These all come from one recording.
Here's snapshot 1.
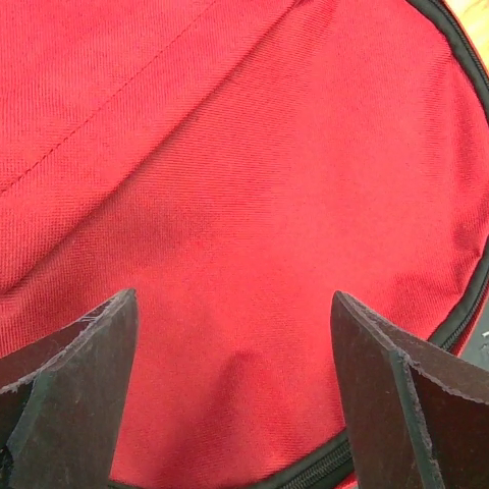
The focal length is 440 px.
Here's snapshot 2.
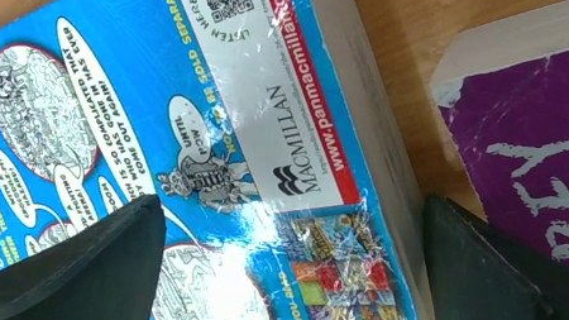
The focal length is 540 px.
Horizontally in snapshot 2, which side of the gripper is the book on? left
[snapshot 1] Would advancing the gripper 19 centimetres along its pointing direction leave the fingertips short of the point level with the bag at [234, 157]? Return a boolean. false
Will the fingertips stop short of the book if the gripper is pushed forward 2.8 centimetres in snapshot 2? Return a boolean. false
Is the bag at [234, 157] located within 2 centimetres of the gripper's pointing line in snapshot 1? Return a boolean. true
